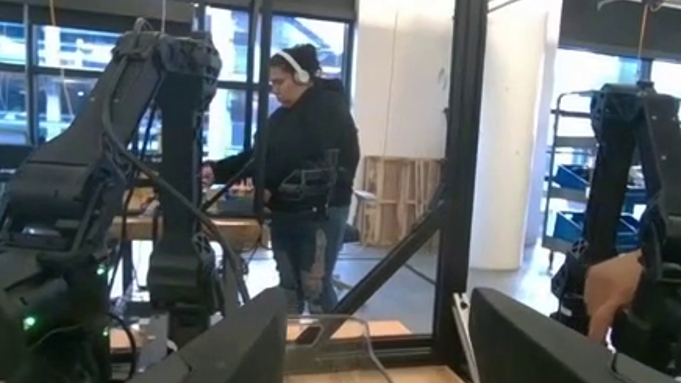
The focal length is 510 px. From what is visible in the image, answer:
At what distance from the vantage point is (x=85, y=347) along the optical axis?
395 mm

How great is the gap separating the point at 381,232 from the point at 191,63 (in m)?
4.188

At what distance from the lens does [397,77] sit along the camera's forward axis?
15.116ft

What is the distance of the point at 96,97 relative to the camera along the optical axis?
0.460 metres

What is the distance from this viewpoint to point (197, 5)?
13.150ft

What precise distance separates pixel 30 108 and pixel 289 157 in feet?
8.769

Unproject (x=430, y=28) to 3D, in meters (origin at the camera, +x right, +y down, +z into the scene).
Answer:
(0.805, -1.450, 4.594)

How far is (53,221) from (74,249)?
31 mm

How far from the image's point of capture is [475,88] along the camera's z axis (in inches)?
26.93

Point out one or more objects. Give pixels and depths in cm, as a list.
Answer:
- person [308,149]: 210.1 cm

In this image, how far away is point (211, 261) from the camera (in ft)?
2.029

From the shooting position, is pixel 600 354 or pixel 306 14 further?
pixel 306 14

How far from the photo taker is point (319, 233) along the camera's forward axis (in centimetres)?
216.0

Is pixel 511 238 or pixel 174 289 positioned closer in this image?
pixel 174 289

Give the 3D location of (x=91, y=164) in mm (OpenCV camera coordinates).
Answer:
(-198, -21, 401)

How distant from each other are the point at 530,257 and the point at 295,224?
10.273ft

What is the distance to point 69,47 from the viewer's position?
12.306ft

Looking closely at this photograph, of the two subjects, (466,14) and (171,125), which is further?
(466,14)
